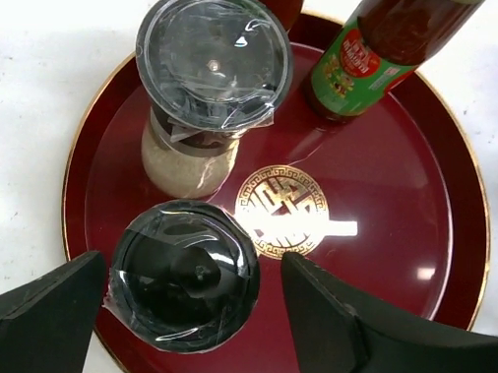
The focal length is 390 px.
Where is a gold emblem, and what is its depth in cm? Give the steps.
Pixel: (281, 208)
Edges: (256, 171), (310, 250)
Apparent span = √((310 - 256)² + (250 - 171)²) = 96 px
True span ≈ 7.0 cm
Distance = focal length × true span / apparent span = 390 × 7.0 / 96 = 28.4 cm
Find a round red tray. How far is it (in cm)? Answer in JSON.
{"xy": [386, 183], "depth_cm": 29.8}
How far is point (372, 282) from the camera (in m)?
0.283
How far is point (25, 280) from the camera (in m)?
0.252
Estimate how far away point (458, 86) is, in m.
0.328
